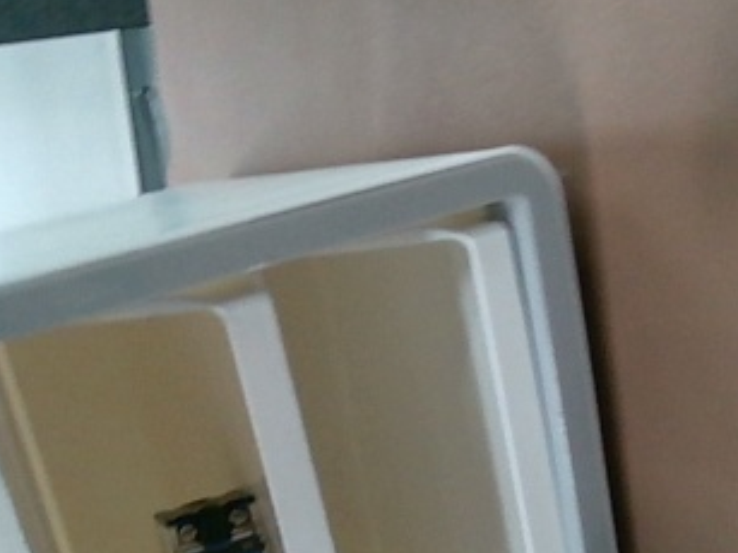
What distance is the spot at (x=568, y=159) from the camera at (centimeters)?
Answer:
That's 25.1 centimeters.
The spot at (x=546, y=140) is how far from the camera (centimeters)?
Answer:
Around 25.7 centimeters.
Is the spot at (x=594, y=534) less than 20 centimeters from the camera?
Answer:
No.
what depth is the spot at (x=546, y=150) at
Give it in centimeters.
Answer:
25.9 centimeters, roughly.
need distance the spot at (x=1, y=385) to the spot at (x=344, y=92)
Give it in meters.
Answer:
approx 0.207 meters
